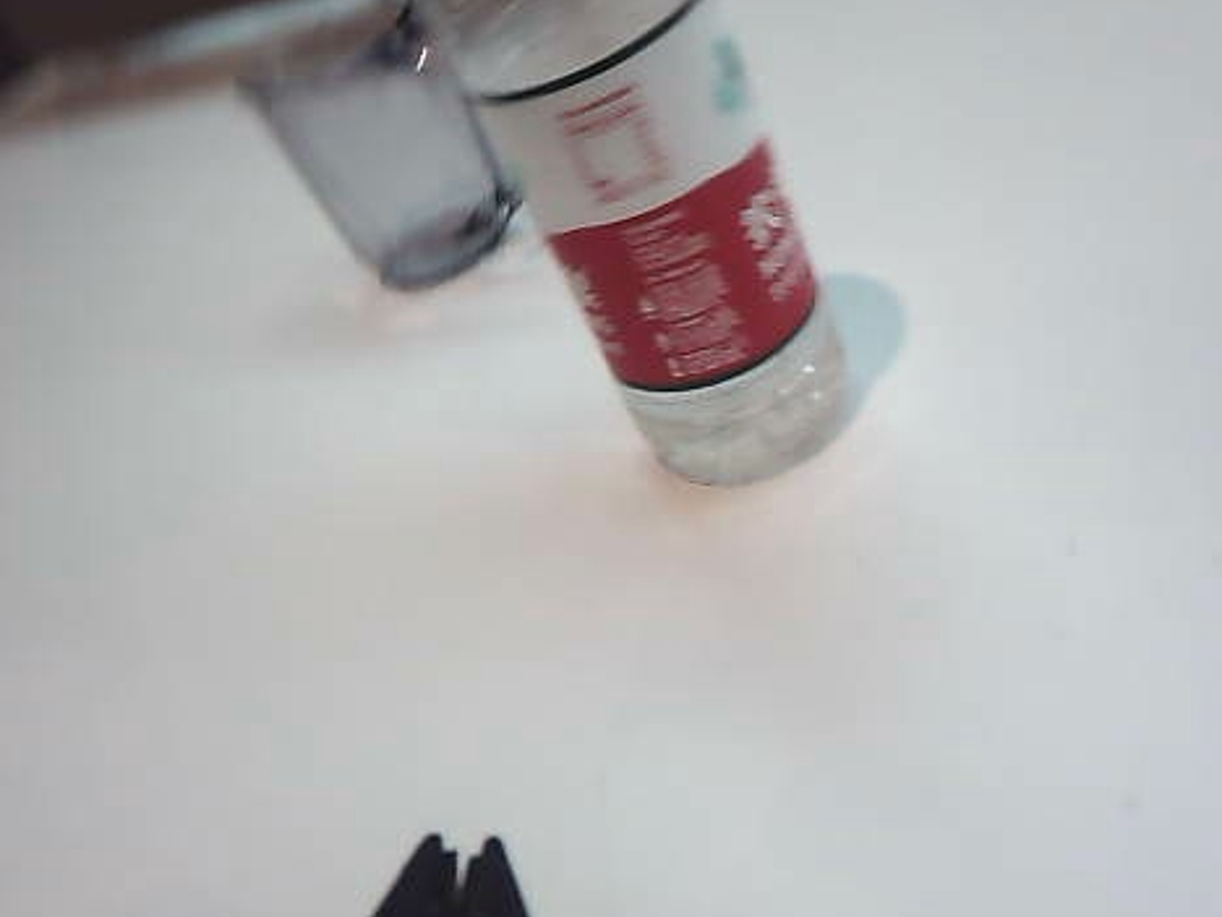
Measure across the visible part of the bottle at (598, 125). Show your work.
True span ≈ 5.6 cm
Endpoints: (512, 166), (739, 60)
Span in the image = √((739 - 512)² + (166 - 60)²) = 251 px
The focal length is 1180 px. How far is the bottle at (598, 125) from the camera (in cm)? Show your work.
Depth = focal length × true span / span in the image = 1180 × 5.6 / 251 = 26.3 cm
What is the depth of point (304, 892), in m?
0.293
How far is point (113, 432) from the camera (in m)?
0.554
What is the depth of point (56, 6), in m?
1.039
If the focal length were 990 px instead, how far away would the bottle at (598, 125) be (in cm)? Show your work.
Depth = focal length × true span / span in the image = 990 × 5.6 / 251 = 22.1 cm
